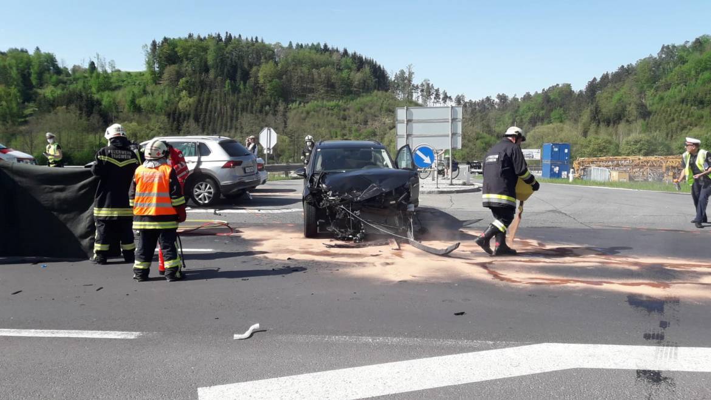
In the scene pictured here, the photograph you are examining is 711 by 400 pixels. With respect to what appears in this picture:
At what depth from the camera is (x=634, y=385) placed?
3520 millimetres

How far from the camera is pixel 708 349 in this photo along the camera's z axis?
4.13 metres

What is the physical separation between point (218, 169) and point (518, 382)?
11.2 m

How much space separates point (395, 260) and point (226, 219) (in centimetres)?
550

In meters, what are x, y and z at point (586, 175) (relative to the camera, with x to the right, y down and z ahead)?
(15.35, -1.61, 36.09)

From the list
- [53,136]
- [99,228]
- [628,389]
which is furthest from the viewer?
[53,136]

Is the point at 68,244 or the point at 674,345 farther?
the point at 68,244

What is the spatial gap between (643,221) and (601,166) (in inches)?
1323

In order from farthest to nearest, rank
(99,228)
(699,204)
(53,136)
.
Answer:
(53,136) → (699,204) → (99,228)

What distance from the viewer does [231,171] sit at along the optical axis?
541 inches

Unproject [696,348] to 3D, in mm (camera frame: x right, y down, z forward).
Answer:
(2608, 1133, 4156)

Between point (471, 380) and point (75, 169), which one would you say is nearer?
point (471, 380)

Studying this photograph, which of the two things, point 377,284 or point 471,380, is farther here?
point 377,284

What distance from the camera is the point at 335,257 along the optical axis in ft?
25.3

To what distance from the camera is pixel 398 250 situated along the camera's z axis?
807 cm

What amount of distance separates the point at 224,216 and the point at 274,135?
15678 mm

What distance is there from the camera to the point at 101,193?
730 cm

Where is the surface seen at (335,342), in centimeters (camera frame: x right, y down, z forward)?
(-16, 114, 434)

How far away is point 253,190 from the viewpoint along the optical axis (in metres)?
18.9

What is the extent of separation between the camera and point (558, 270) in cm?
684

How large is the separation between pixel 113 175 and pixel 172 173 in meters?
1.37

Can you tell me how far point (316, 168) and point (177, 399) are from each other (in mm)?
6904

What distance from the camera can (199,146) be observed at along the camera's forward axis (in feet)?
45.8
